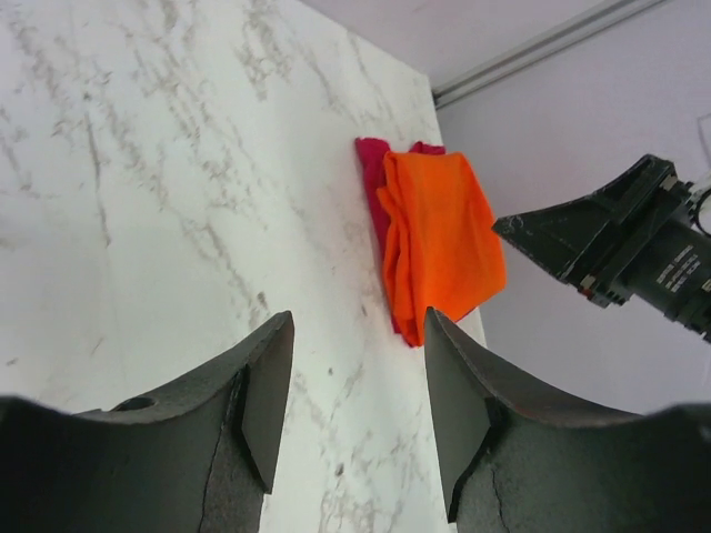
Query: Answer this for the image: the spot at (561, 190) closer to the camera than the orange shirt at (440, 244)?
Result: No.
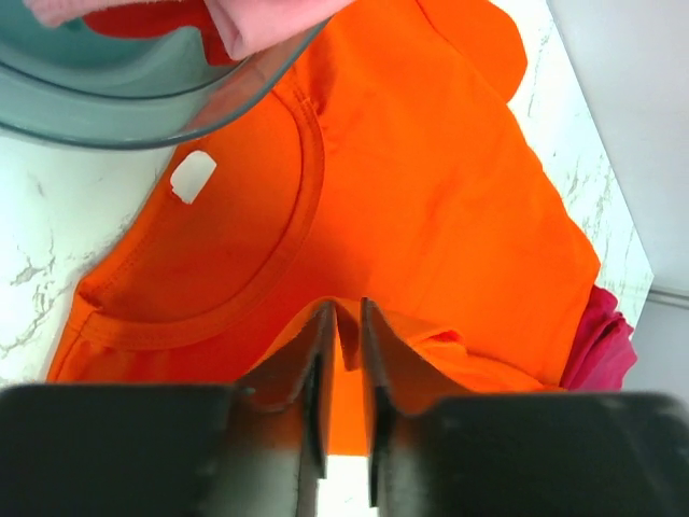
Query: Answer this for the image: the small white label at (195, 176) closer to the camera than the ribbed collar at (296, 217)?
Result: Yes.
